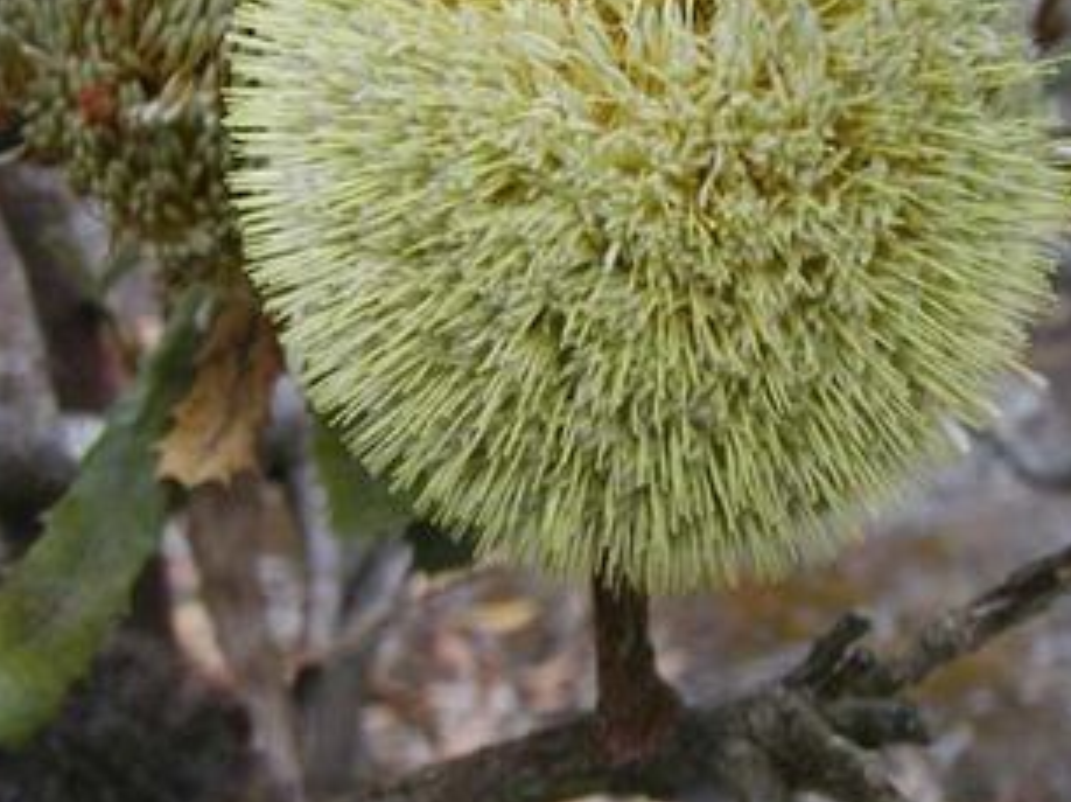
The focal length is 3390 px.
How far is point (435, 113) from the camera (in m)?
0.319
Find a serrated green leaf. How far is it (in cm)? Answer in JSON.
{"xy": [75, 562], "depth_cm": 42.2}
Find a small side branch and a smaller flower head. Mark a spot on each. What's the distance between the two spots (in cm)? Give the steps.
Small side branch: pixel (628, 674), depth ≈ 38.4 cm
Smaller flower head: pixel (159, 12), depth ≈ 36.9 cm
Gap in the image plane ≈ 8.9 cm
Depth gap = 38.4 - 36.9 = 1.5 cm
Total distance = √(gap in the image plane² + depth gap²) = √(8.9² + 1.5²) = 9.0 cm
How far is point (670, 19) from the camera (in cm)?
31.1
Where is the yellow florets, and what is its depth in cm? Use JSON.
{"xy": [642, 134], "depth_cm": 31.4}
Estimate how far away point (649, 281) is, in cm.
31.7
